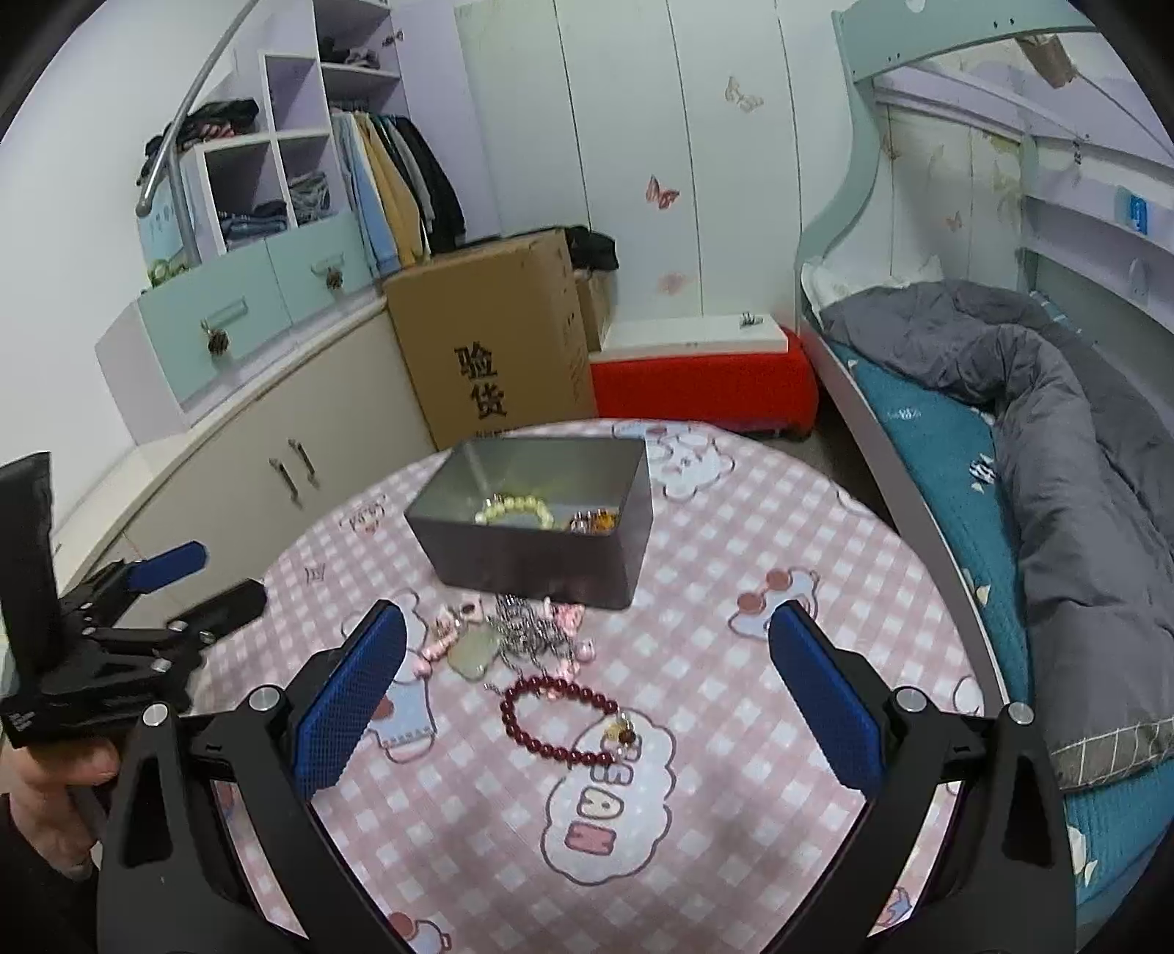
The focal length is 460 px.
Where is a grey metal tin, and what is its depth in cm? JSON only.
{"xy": [624, 558], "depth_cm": 25.4}
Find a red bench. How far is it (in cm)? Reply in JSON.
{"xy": [705, 382], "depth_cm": 142.8}
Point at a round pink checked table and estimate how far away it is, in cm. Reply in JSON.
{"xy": [734, 808], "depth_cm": 16.1}
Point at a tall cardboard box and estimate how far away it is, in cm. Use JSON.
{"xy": [507, 338], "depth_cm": 107.8}
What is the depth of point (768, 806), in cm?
15.7
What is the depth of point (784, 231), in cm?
136.5
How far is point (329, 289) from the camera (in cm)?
97.8
